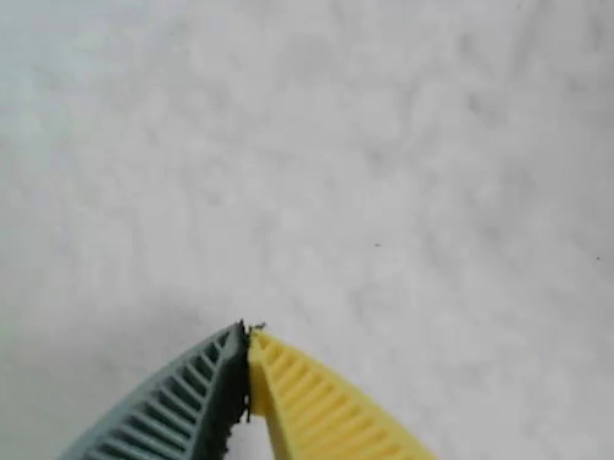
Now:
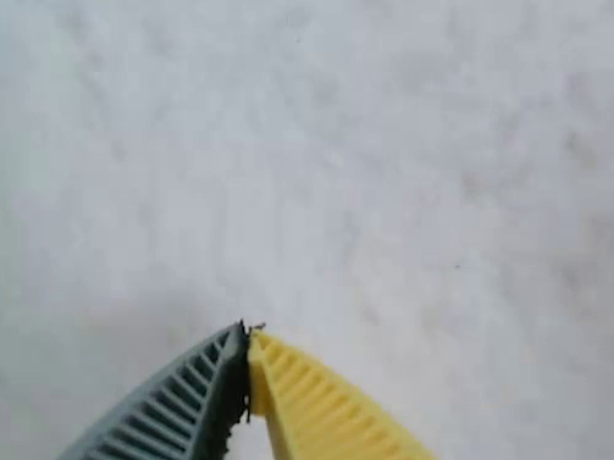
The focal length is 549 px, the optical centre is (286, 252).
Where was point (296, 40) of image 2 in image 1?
[189, 58]
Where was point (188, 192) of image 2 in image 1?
[107, 225]
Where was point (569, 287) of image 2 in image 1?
[492, 252]
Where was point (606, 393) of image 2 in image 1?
[546, 351]
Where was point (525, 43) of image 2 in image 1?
[411, 21]
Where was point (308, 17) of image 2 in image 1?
[197, 34]
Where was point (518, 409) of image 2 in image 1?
[462, 382]
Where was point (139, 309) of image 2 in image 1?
[77, 349]
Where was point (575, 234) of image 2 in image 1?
[490, 200]
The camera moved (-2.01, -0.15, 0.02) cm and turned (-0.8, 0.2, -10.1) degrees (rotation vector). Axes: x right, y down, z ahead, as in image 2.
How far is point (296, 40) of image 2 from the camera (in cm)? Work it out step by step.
Match in image 1: (189, 58)
Lens distortion: small
With the camera's turn undone = (189, 58) rotated by (0.8, -0.2, 10.1) degrees = (223, 35)
Parallax in x = 223 - 296 = -73 px
Pixels from centre = 223 - 286 = -63 px
Depth = (focal length * move right - pixels from centre * move ahead) / parallax = (549 * (-2.01) - (-63) * 0.02) / (-73) = (-1103.49 - (-1.26)) / (-73) = -1102.23 / (-73) = 15.1 cm
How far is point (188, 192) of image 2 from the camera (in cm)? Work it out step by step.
Match in image 1: (107, 225)
Lens distortion: small
With the camera's turn undone = (107, 225) rotated by (0.8, -0.2, 10.1) degrees = (113, 186)
Parallax in x = 113 - 188 = -75 px
Pixels from centre = 113 - 286 = -173 px
Depth = (focal length * move right - pixels from centre * move ahead) / parallax = (549 * (-2.01) - (-173) * 0.02) / (-75) = (-1103.49 - (-3.46)) / (-75) = -1100.03 / (-75) = 14.7 cm
